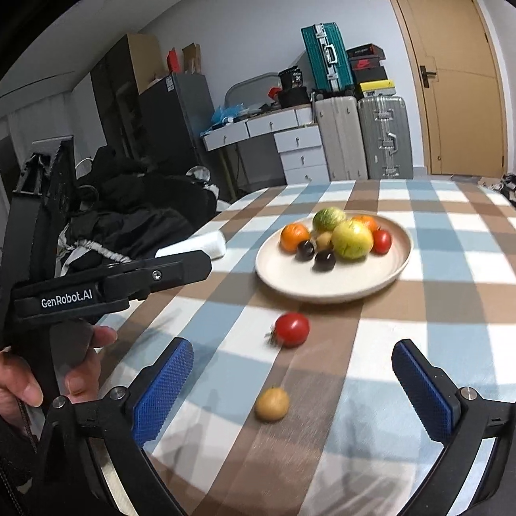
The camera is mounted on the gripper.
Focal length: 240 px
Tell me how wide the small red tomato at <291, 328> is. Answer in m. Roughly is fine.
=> 0.03
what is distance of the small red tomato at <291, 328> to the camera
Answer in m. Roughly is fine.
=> 0.22
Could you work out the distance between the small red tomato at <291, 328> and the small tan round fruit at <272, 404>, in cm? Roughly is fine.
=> 7
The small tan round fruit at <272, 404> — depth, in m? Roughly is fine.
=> 0.16
